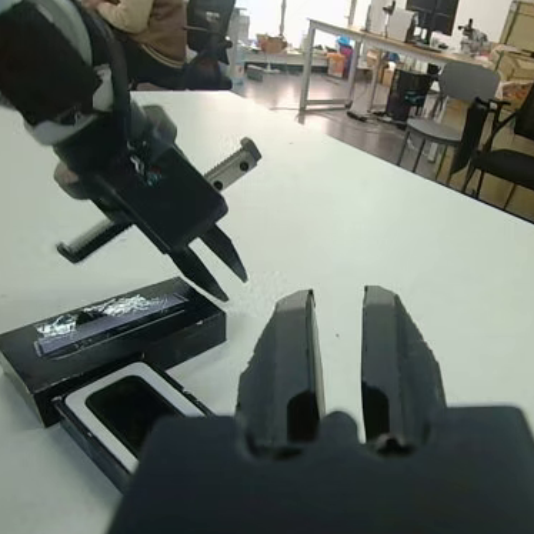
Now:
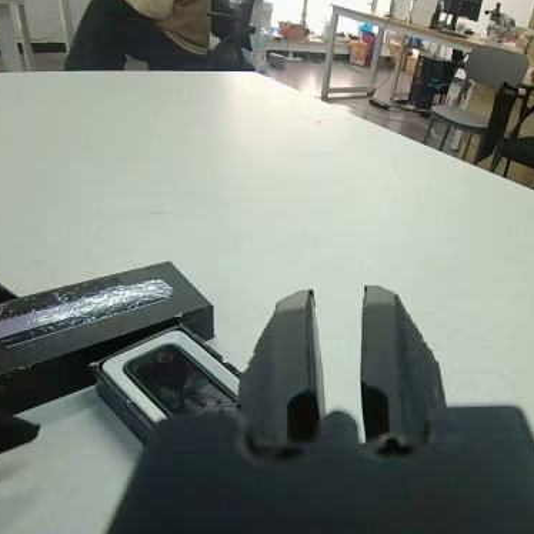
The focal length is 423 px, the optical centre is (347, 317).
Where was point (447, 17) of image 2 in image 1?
[422, 32]
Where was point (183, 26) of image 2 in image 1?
[159, 40]
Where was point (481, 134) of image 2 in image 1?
[456, 147]
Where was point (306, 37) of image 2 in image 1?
[284, 50]
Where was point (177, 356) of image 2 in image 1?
[139, 388]
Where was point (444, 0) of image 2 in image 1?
[419, 15]
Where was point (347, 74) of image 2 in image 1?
[325, 86]
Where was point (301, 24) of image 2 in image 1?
[279, 37]
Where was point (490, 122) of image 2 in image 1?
[463, 135]
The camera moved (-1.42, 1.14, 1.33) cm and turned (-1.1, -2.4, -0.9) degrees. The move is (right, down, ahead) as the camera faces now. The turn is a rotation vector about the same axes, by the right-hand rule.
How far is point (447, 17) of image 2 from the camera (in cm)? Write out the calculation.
Match in image 1: (422, 32)
Lens distortion: small
Corrected for the turn = (422, 32) rotated by (1.1, 2.4, 0.9) degrees = (446, 19)
Shift in y = 19 − 17 = 2 px, too small to triangulate
Estimated depth ≈ 415.1 cm
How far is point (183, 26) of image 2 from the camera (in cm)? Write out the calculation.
Match in image 1: (159, 40)
Lens distortion: small
Corrected for the turn = (159, 40) rotated by (1.1, 2.4, 0.9) degrees = (182, 30)
Shift in y = 30 − 26 = 4 px, too small to triangulate
Estimated depth ≈ 252.8 cm
